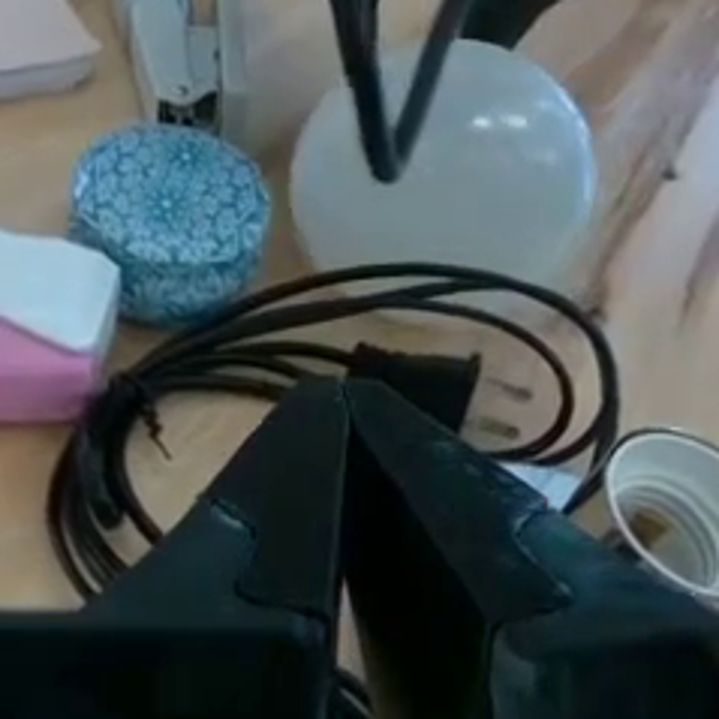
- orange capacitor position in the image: can't see any orange capacitor
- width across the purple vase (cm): no purple vase in this image
- the blue round tin measured width (cm): 6
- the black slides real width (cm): can't see any black slides
